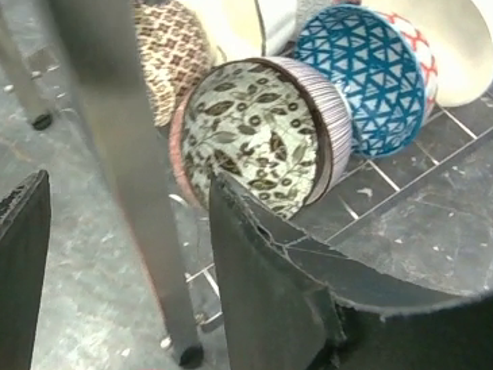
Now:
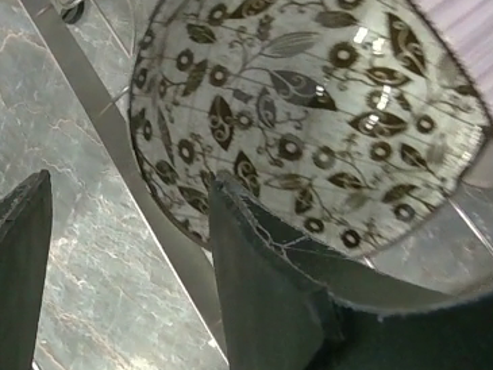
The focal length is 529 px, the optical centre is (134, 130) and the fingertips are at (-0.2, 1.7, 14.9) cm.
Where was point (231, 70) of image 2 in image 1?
[197, 140]
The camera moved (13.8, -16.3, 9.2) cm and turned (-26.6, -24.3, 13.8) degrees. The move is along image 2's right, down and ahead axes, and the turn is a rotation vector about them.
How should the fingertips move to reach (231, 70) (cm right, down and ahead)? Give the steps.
In image 1: (197, 140)
Lens distortion: small
With the camera's turn undone = (197, 140) rotated by (26.6, 24.3, -13.8) degrees = (446, -201)
Shift in y = -201 - 70 = -271 px
Pixels from centre = -201 - 130 = -331 px
Depth = (focal length * move down - pixels from centre * move ahead) / shift = (529 * (-16.3) - (-331) * 9.2) / (-271) = (-8622.7 - (-3045.2)) / (-271) = -5577.5 / (-271) = 20.6 cm
Right of the camera = (x - centre x) * depth / focal length = (231 - 134) * 20.6 / 529 = 3.8 cm
Down from the camera = (y - centre y) * depth / focal length = (70 - 130) * 20.6 / 529 = -2.3 cm
From the fingertips = (right, down, depth) - fingertips = (3.8, -2.3, 20.6) - (-0.2, 1.7, 14.9) = (4.0, -4.0, 5.7) cm
Would closing now pinch that exact spot? no
